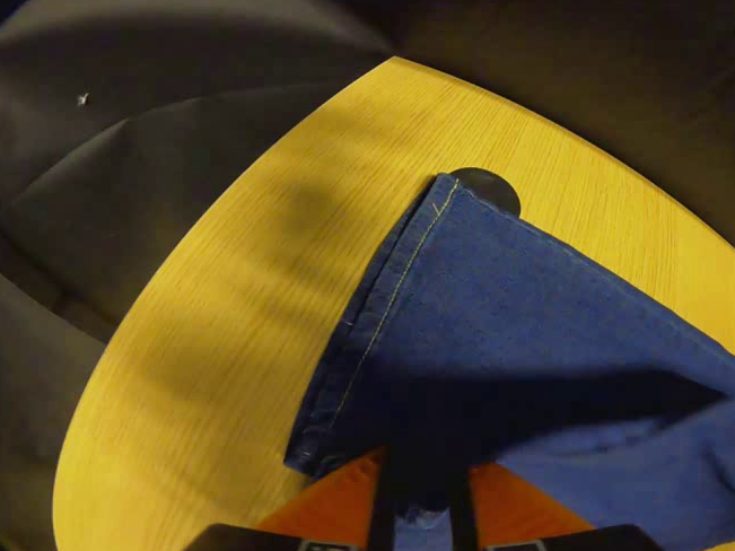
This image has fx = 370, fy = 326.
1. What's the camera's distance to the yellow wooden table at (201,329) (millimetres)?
171 mm
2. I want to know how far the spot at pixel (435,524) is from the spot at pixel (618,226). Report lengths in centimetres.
24.1 cm
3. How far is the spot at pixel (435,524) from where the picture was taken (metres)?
0.124 m
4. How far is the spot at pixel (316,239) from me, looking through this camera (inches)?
7.5 in
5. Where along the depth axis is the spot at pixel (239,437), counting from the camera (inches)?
5.9 in
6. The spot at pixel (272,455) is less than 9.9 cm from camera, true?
no
